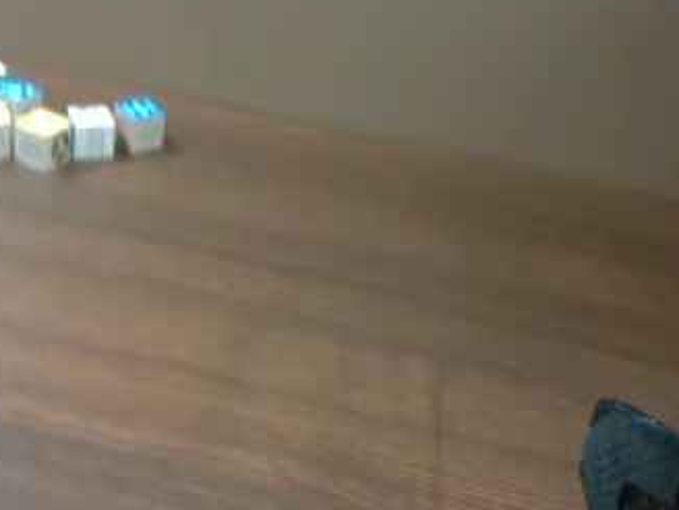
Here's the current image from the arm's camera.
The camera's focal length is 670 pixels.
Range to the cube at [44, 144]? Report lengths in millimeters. Around 466 millimeters
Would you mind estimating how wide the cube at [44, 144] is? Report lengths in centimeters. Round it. Around 4 centimeters
